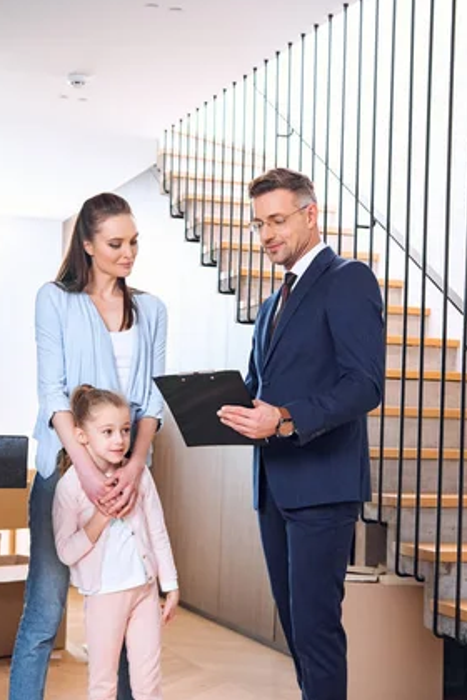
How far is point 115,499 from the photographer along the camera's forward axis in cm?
255

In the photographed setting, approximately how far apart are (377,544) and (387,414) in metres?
0.47

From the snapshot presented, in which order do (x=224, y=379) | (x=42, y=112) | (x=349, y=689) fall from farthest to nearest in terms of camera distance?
(x=42, y=112)
(x=349, y=689)
(x=224, y=379)

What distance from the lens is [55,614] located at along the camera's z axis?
267cm

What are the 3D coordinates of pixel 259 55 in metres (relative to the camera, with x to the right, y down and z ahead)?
(0.11, -1.22, 4.81)

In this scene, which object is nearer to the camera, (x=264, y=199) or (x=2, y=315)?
(x=264, y=199)

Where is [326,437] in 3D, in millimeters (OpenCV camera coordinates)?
(206, 195, 2550)

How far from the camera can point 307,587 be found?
253 cm

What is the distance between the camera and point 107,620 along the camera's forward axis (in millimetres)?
2609

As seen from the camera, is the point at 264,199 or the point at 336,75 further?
the point at 336,75

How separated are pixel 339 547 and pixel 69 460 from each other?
25.8 inches

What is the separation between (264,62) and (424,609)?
2522 mm

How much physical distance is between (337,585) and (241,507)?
265 centimetres

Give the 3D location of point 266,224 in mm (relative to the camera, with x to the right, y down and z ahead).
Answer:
(73, -283, 2601)

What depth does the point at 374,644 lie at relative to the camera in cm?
352

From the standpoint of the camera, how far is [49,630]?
2.67 metres

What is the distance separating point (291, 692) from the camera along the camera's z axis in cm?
393

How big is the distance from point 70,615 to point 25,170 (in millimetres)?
3163

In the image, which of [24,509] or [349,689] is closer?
[349,689]

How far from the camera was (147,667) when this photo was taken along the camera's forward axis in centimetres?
264

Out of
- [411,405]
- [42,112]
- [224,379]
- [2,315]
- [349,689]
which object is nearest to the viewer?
[224,379]

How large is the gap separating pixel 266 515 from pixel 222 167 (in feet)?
10.6

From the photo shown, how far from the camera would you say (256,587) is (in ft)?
16.4
